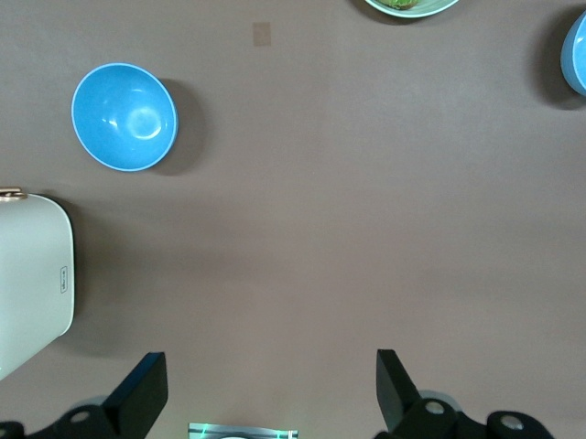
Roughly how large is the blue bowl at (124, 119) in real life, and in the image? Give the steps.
True size ≈ 13.2 cm
Edge pixels: (88, 152), (159, 82)
Size in the image = √((159 − 88)² + (152 − 82)²) = 100 px
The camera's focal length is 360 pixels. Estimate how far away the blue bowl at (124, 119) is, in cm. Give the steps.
Depth = focal length × true size / size in the image = 360 × 13.2 / 100 = 47.5 cm
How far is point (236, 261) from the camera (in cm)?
55.4
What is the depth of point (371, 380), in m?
0.604
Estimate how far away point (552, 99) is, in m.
0.499
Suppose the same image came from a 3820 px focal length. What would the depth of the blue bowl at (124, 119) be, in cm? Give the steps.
Depth = focal length × true size / size in the image = 3820 × 13.2 / 100 = 504.2 cm
